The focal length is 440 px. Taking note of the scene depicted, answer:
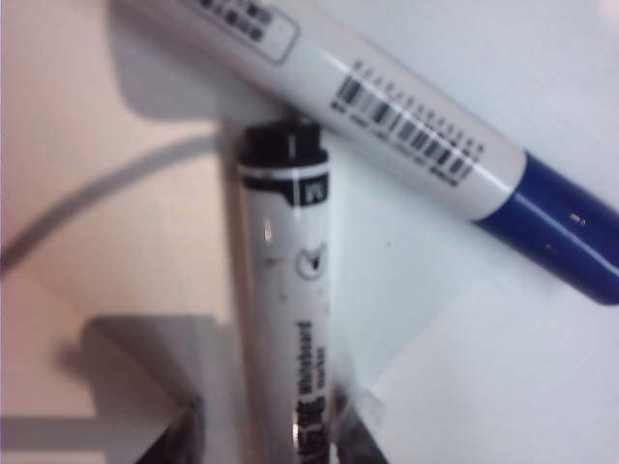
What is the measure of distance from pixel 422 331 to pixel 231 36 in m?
0.070

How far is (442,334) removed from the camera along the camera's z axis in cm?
9.7

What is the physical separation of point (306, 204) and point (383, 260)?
0.087ft

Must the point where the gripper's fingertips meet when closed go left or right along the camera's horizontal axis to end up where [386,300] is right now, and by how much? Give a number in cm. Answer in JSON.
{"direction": "right", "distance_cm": 2.4}

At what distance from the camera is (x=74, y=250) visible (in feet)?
0.283

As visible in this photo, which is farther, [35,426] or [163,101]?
[35,426]

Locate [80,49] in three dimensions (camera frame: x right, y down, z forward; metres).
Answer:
(-0.040, -0.031, 0.076)

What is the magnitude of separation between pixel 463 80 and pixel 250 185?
0.137 ft

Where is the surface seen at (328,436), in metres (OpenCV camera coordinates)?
(0.003, 0.042, 0.091)

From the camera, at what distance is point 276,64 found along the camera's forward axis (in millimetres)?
64

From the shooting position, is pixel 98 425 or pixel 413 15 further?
pixel 98 425

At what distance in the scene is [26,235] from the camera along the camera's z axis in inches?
3.35

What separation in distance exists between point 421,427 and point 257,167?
0.077 meters

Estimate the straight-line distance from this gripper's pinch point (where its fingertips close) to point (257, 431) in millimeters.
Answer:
11

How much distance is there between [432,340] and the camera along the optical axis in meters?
0.097

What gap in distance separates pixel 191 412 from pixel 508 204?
0.070m

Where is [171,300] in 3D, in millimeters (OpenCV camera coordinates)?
(-30, 14, 91)

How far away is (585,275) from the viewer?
7.6 cm

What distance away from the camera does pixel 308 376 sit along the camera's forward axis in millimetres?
83

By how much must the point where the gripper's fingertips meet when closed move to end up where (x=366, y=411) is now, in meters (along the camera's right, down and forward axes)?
(0.021, 0.005, 0.008)

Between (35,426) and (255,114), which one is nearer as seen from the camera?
(255,114)

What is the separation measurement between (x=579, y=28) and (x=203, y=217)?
0.075 meters

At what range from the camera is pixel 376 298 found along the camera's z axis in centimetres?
9.3

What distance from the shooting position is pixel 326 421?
9.0 centimetres
